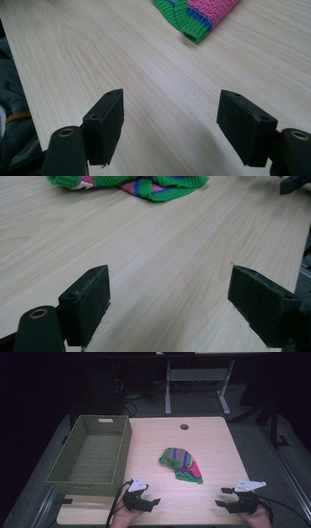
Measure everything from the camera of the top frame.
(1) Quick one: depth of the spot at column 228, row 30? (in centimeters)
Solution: 17.1
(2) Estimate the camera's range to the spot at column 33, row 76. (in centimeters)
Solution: 17.2
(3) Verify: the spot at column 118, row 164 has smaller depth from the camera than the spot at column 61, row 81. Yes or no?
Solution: Yes.
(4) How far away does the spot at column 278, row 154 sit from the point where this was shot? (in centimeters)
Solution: 6.2
